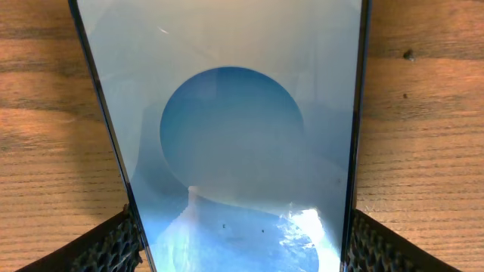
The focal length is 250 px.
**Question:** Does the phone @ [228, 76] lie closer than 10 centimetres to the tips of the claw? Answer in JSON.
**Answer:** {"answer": true}

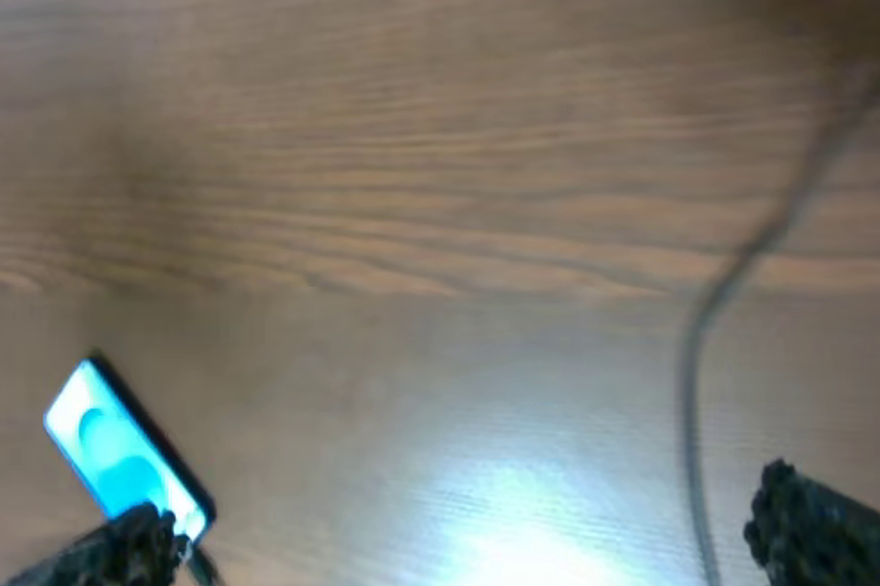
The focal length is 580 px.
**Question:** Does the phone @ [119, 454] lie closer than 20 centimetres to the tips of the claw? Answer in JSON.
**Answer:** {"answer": false}

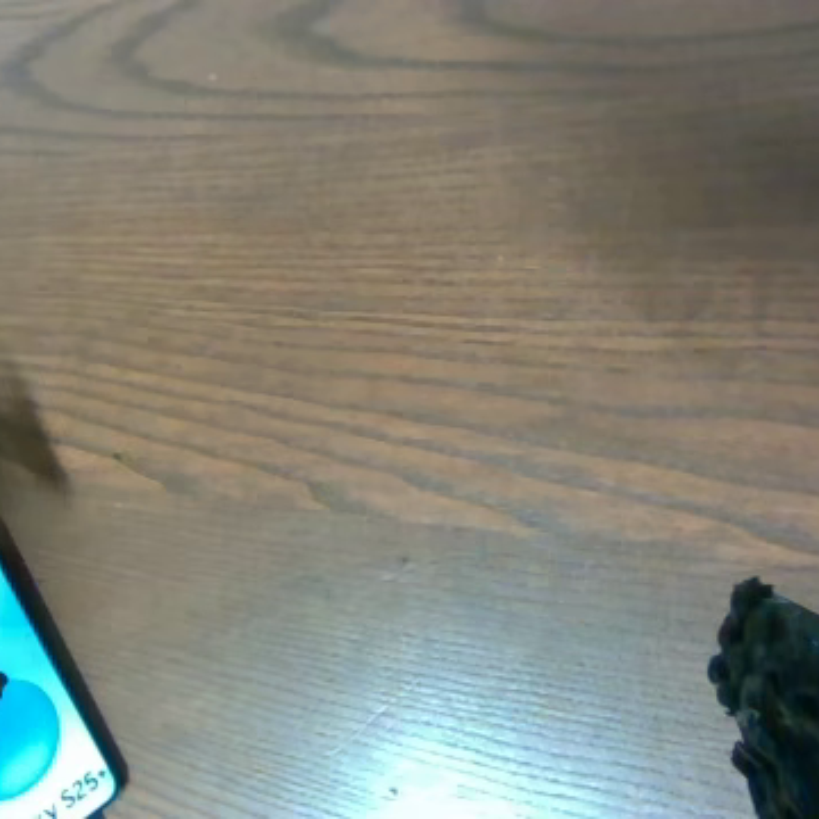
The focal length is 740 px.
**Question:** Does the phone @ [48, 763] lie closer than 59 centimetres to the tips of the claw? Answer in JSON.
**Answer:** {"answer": true}

